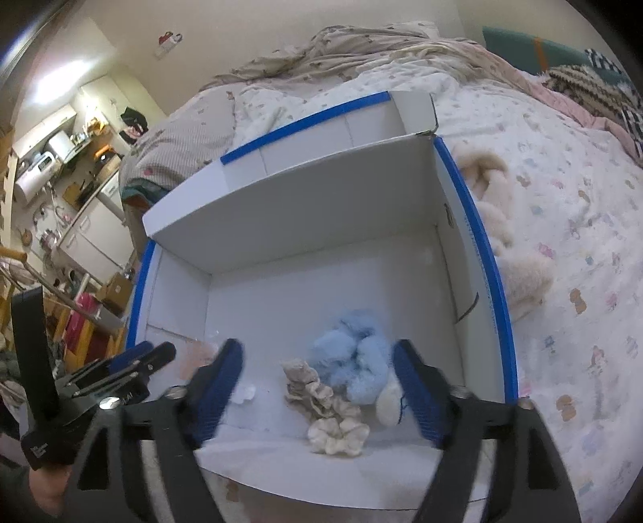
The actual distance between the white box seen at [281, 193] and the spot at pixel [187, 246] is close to 15.7 cm.
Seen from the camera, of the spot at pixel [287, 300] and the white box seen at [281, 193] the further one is the spot at pixel [287, 300].
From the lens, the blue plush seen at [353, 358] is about 20.5 cm away.
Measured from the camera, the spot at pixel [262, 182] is 20.0 cm away.
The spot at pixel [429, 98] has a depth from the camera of 13.7 cm.
